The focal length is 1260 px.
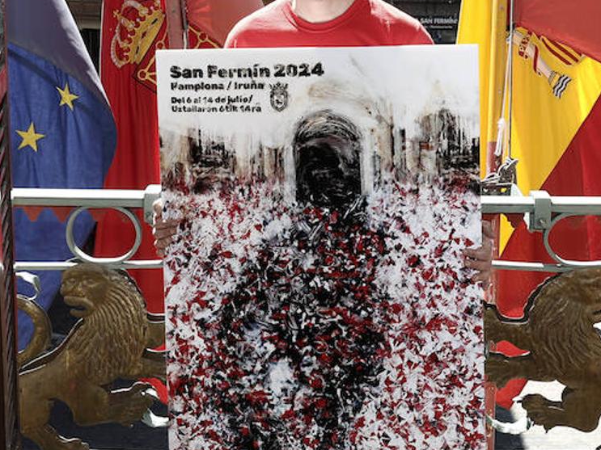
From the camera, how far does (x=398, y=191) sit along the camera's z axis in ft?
6.78

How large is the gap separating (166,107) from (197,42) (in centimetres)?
205

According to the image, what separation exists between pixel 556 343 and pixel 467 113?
20.4 inches

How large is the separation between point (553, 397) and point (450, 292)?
719 cm

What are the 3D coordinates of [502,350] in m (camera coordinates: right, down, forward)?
(0.63, 0.39, 3.93)

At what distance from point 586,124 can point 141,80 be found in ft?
5.13

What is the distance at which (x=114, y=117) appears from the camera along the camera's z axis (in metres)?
4.41

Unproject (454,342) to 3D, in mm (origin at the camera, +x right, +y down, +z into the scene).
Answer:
(258, 197, 2117)

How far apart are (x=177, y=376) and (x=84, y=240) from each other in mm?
3656

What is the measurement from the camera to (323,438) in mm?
2186

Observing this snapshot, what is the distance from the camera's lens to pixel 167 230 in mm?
2139

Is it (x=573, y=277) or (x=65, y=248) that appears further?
(x=65, y=248)

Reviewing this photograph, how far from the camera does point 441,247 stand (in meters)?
2.08

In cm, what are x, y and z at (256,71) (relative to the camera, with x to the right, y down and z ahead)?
(-7, -25, 205)

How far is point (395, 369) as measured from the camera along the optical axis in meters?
2.15

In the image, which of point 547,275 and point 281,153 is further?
point 547,275

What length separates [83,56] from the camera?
3.97 m

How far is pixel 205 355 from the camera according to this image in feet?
7.14

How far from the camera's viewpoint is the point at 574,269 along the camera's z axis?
7.40ft

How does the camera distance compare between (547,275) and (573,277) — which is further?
(547,275)

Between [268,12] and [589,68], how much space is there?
5.62 ft
